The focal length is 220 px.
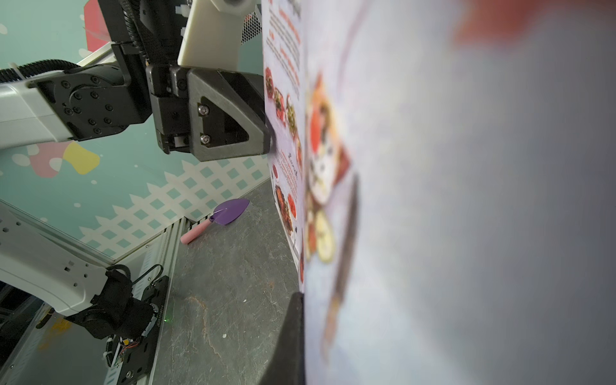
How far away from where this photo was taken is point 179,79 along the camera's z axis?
0.539 feet

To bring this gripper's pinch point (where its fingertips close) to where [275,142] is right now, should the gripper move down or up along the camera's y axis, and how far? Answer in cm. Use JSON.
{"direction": "up", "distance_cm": 8.0}

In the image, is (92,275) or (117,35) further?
(92,275)

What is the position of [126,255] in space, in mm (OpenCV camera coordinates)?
(-602, 213, 732)

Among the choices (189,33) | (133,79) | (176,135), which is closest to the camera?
(189,33)

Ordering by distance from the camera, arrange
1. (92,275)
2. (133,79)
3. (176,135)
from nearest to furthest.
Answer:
1. (176,135)
2. (133,79)
3. (92,275)

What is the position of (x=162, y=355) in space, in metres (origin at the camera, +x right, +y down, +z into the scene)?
(-0.275, 0.306, 0.421)

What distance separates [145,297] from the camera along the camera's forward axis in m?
0.535

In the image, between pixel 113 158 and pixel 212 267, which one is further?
pixel 113 158

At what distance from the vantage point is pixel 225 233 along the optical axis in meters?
0.585

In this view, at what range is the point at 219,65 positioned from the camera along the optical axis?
7.19 inches

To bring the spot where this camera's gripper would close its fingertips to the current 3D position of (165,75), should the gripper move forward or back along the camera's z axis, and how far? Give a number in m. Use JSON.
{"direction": "forward", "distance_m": 0.069}

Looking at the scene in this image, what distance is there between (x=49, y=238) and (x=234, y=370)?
66.3 cm

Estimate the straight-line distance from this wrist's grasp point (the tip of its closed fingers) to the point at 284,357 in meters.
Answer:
0.032

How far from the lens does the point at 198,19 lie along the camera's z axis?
0.158 m

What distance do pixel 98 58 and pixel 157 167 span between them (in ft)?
0.859

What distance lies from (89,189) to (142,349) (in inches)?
17.16

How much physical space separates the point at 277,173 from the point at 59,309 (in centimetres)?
47.1

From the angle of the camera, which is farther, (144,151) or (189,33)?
(144,151)

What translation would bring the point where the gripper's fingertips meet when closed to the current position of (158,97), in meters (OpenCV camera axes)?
(-0.112, -0.116, 0.071)

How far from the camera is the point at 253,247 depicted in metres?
0.505

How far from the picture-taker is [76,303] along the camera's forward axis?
0.358m

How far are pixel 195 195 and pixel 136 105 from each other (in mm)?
514

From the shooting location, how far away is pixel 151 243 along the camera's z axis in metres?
0.706

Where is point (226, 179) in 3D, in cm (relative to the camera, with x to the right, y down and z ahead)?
(-25.0, -2.7, 70.3)

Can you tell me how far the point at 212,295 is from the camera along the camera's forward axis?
0.465 metres

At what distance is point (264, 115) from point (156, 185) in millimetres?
642
